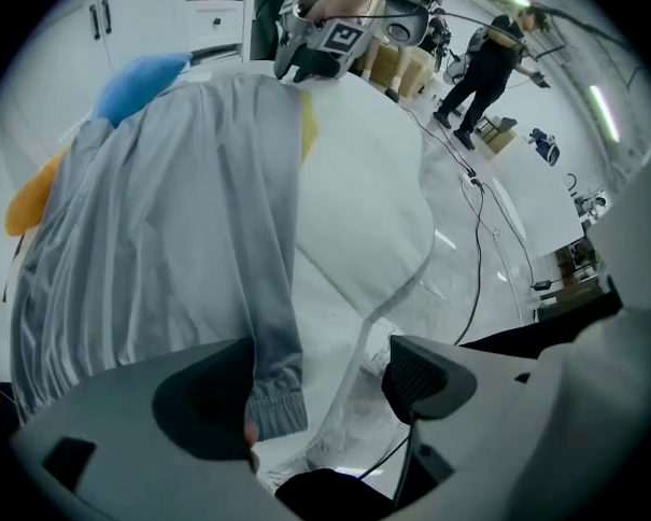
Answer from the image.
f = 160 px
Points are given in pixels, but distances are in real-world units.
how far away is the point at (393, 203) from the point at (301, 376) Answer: approx. 8.4 inches
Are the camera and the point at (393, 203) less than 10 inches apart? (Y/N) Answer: Y
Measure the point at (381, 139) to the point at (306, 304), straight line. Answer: approx. 10.4 inches
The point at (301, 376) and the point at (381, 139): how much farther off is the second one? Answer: approx. 3.8 inches
